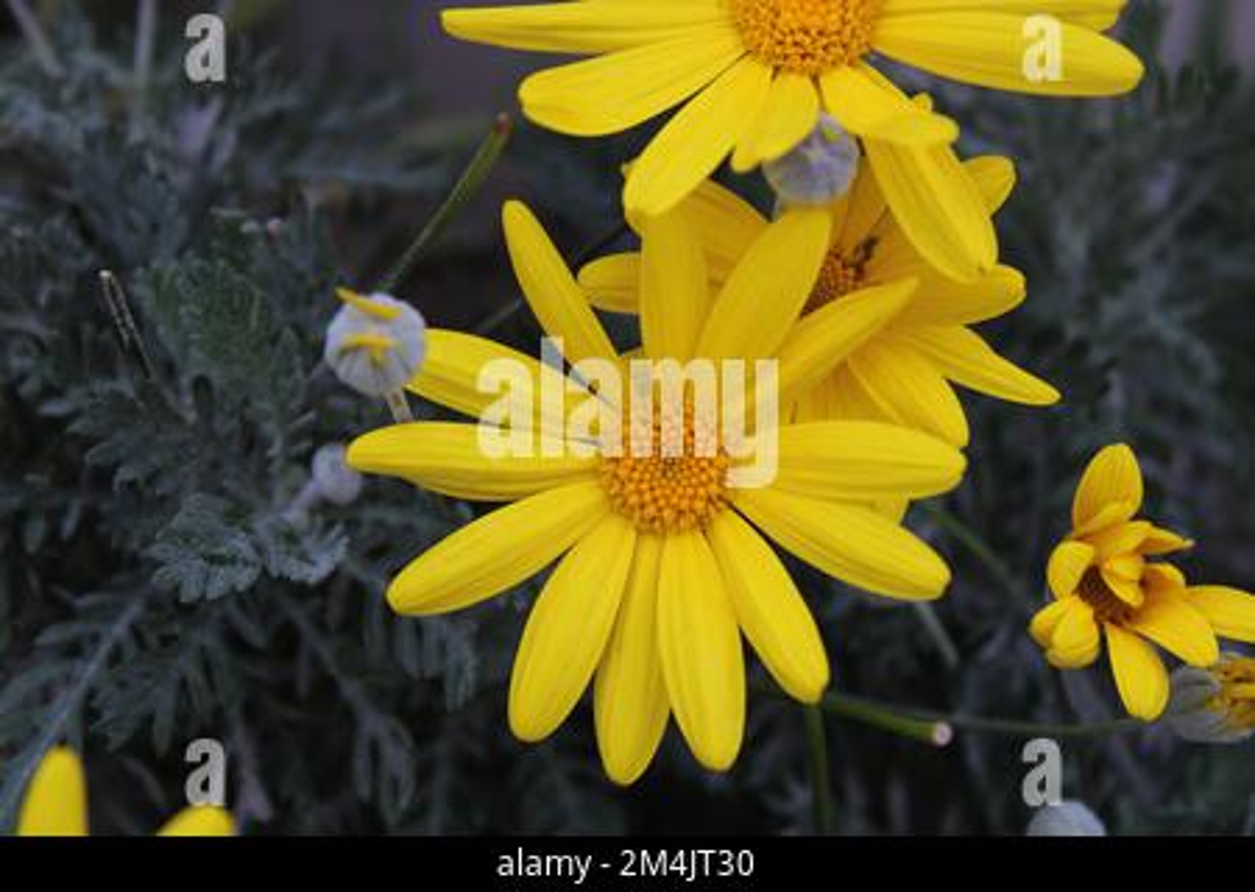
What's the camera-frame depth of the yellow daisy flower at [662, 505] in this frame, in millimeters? 233 millimeters
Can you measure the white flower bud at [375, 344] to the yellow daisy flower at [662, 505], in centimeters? 3.2 centimeters
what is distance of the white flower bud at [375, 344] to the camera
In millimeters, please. 214 millimeters
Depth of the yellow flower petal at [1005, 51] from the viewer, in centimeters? 22.7 centimeters
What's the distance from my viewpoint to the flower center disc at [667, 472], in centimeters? 23.4 centimeters
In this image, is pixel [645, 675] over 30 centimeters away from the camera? No
